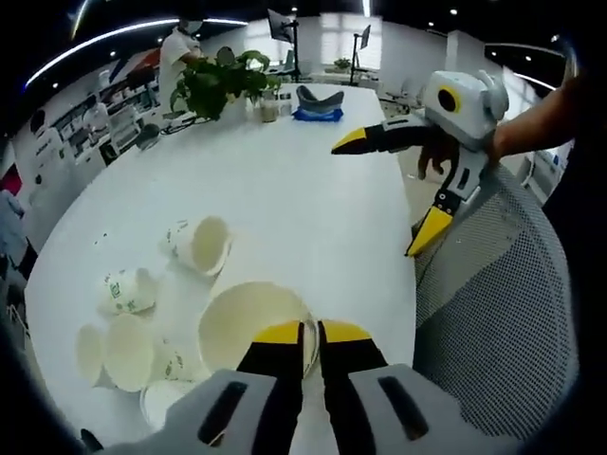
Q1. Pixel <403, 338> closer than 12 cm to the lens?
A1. no

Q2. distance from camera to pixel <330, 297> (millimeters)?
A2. 227 mm

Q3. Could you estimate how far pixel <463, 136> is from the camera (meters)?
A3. 0.138 m

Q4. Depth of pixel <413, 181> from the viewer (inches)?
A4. 72.2 in

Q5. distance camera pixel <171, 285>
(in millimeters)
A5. 228 mm

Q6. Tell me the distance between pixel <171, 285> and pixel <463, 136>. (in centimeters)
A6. 39.6 cm

